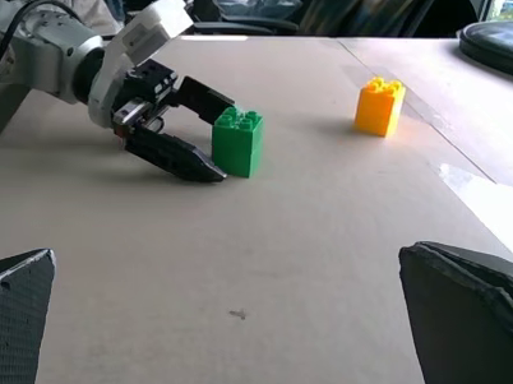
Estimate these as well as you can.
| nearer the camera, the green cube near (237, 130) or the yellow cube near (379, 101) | green cube |
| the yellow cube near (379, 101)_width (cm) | 3.6 |
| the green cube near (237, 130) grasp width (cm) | 3.5 |
